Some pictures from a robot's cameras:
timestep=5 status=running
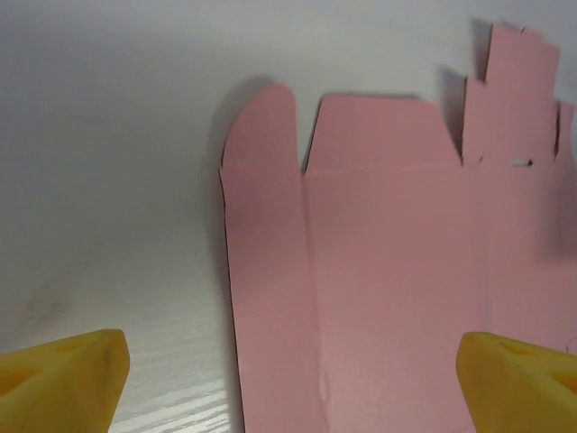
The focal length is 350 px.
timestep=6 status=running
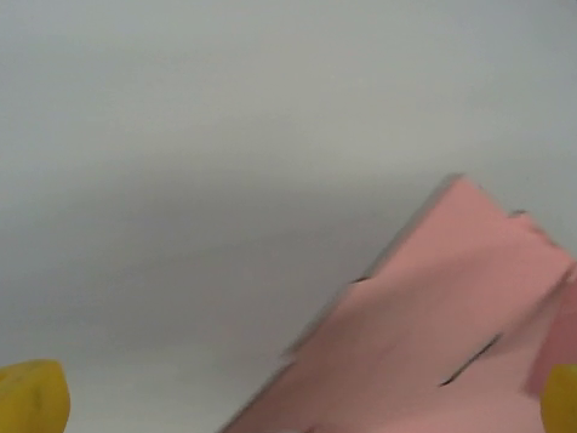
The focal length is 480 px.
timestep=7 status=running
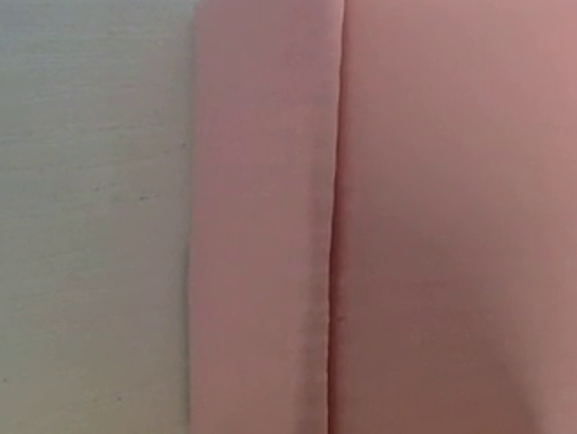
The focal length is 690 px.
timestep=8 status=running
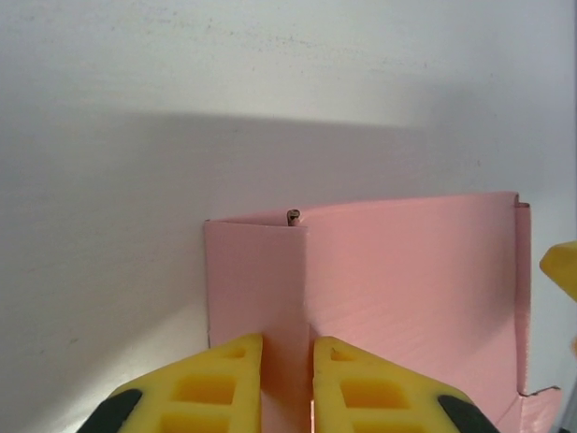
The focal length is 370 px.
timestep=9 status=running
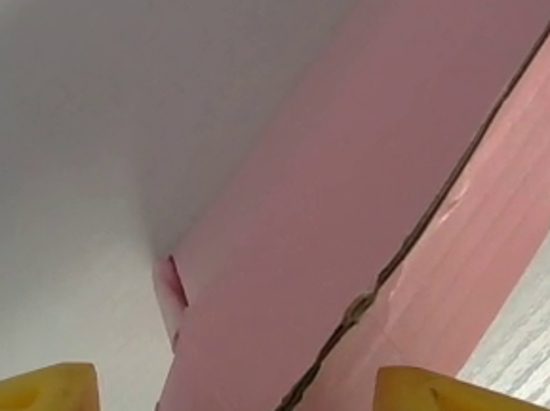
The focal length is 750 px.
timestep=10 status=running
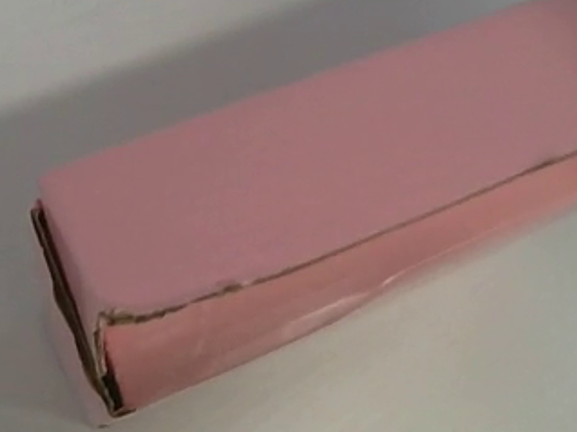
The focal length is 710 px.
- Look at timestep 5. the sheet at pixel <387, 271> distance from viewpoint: 17.3 centimetres
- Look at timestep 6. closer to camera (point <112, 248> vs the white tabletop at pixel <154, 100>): Point <112, 248>
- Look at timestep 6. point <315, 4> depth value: 47.7 centimetres
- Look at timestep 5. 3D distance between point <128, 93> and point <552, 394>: 13.0 centimetres
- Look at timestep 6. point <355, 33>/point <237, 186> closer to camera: Point <237, 186>
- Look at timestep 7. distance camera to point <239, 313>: 9.2 centimetres
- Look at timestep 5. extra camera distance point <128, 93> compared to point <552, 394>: 5.2 centimetres
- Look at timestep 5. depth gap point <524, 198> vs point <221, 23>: 11.6 centimetres
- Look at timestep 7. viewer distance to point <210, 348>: 10.0 centimetres
